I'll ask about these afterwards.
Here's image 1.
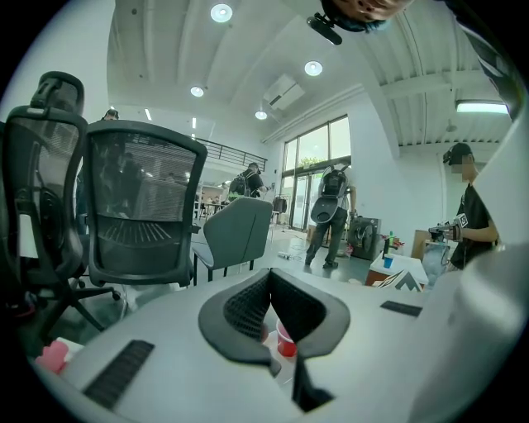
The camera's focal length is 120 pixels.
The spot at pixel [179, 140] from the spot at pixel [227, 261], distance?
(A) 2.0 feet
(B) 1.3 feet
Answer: A
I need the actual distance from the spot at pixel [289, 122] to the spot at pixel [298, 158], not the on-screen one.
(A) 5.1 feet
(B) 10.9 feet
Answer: A
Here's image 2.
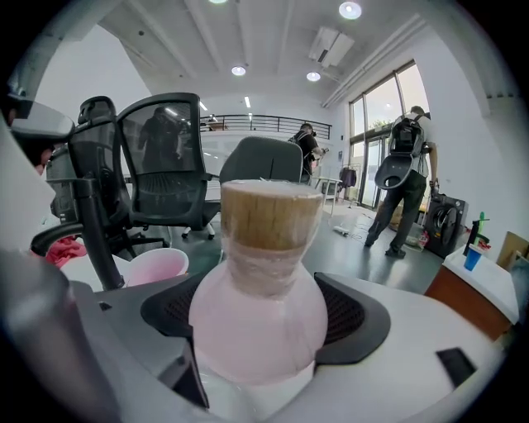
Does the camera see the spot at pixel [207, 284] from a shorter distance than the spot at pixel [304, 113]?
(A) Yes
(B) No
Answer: A
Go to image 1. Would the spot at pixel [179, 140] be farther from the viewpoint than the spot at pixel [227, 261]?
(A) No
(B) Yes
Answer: A
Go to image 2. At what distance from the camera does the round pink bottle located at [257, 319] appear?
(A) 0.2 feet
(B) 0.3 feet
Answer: A
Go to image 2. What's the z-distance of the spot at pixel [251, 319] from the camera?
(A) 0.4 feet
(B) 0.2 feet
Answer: B
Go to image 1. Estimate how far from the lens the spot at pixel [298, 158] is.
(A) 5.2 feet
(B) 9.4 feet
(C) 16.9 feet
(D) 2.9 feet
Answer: C
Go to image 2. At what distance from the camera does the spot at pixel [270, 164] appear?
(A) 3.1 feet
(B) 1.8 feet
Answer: B
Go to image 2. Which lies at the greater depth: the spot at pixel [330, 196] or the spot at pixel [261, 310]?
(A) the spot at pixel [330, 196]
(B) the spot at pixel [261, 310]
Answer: A
